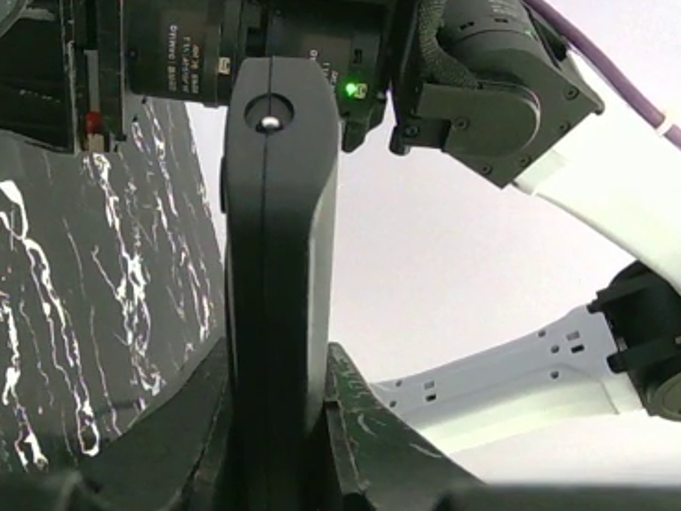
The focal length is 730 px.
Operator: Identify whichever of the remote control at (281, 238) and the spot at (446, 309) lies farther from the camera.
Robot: spot at (446, 309)
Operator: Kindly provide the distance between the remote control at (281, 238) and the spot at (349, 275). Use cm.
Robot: 78.8
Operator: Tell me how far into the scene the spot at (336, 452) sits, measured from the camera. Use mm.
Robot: 90
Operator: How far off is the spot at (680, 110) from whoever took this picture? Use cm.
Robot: 79.6
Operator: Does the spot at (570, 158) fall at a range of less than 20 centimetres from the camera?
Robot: No.
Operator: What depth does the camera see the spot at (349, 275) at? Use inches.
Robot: 34.0
